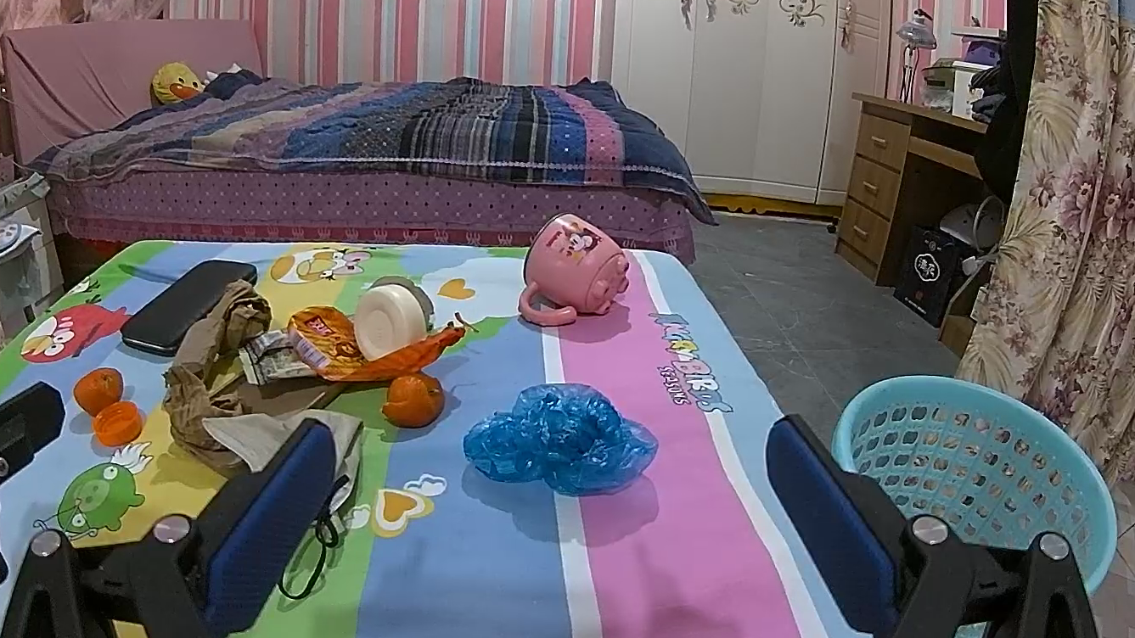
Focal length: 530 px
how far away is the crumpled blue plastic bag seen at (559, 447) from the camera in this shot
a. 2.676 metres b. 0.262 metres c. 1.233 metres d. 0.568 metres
b.
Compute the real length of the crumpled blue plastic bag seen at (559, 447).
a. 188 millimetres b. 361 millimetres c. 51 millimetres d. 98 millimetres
d.
